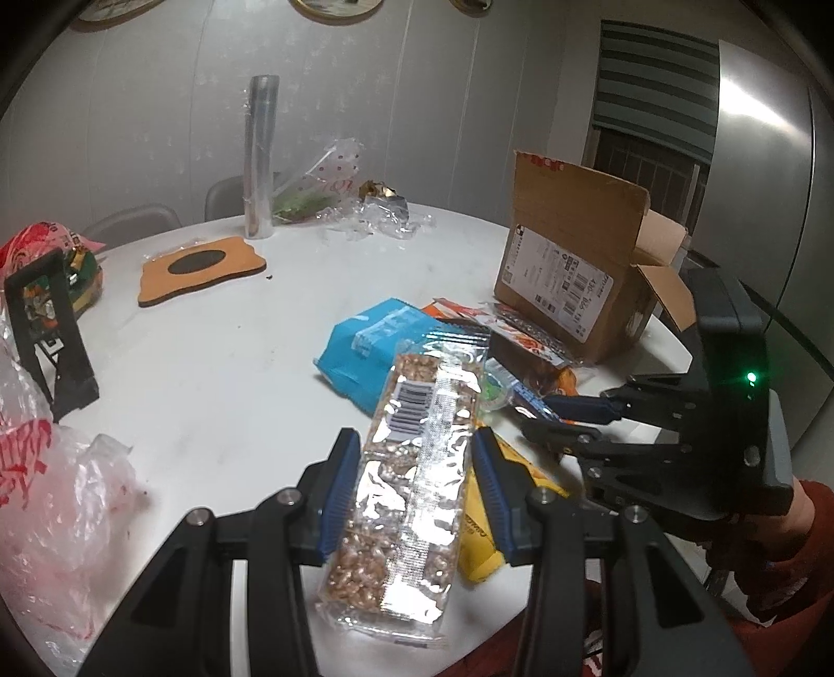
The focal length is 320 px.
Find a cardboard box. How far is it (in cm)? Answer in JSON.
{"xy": [589, 254], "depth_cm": 25.2}
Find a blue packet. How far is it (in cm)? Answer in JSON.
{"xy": [357, 358], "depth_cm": 21.1}
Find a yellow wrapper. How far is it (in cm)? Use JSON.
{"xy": [479, 560], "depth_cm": 12.5}
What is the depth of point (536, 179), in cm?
26.8
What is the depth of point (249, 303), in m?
0.308
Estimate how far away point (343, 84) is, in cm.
86.4
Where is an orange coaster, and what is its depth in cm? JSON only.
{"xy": [201, 266], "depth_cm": 35.7}
